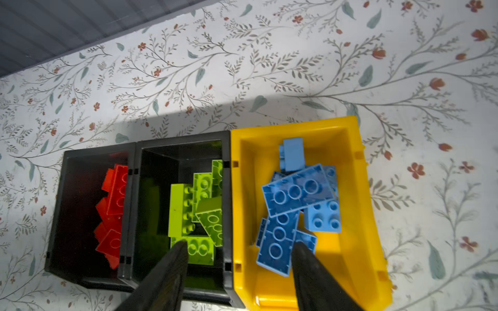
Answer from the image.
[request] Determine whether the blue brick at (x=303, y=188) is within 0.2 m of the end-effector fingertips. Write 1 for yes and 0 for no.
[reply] 1
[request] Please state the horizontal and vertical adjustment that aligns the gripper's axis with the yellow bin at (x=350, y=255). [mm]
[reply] The alignment correction needed for the yellow bin at (x=350, y=255) in the gripper frame is 110 mm to the right and 80 mm down.
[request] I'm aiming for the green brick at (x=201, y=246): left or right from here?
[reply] The answer is left.
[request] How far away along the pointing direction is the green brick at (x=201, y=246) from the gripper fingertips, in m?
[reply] The green brick at (x=201, y=246): 0.094 m.
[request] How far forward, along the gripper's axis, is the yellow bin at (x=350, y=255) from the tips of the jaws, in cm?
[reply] Roughly 5.4 cm.
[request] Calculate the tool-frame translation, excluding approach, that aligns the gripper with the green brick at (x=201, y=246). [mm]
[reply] Go 55 mm to the left and 123 mm down.
